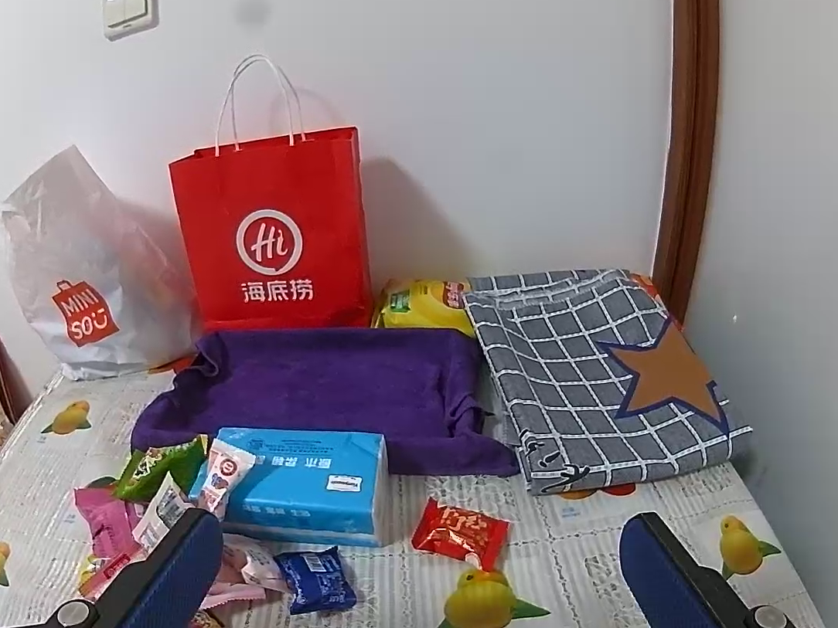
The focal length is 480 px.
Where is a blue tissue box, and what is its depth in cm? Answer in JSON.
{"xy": [315, 485], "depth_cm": 35.3}
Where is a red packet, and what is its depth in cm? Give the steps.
Position in the image: (461, 534)
Endpoints: (419, 521), (500, 547)
Size in pixels = √((500 − 419)² + (547 − 521)²) = 85 px
Physical size ≈ 6.8 cm
Distance = focal length × physical size / size in pixels = 480 × 6.8 / 85 = 38.4 cm
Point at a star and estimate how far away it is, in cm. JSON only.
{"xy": [667, 370], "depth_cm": 50.2}
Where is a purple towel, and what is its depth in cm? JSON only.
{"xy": [405, 387], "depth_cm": 54.1}
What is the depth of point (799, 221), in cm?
40.1
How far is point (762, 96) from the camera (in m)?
0.403
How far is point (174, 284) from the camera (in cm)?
58.1
